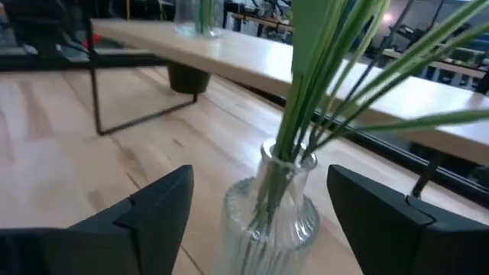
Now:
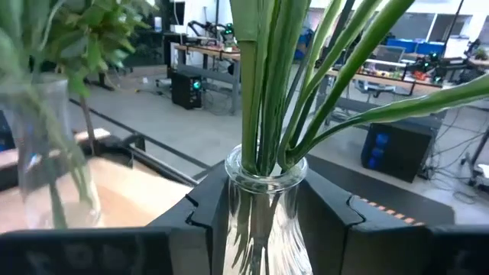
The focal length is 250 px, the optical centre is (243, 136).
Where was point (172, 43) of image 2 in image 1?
[229, 12]
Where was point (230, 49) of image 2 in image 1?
[287, 22]
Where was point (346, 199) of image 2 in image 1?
on the gripper
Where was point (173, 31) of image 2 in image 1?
[231, 0]
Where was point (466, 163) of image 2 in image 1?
out of view
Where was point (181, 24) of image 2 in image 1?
out of view
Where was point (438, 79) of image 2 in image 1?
out of view
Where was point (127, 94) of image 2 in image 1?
hidden
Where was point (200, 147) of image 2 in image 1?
hidden
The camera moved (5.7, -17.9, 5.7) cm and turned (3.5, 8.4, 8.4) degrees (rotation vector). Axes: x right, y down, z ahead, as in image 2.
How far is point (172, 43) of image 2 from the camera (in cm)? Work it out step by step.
Match in image 1: (229, 12)
Lens distortion: small
Without the rotation = (229, 12) rotated by (-3.5, -8.4, -8.4) degrees = (176, 34)
Disparity in y = 34 − 43 = -9 px, too small to triangulate
Estimated depth ≈ 398.0 cm
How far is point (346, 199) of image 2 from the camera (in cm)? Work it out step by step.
Match in image 1: it moves with the camera, so can't triangulate
Estimated depth ≈ 7.3 cm
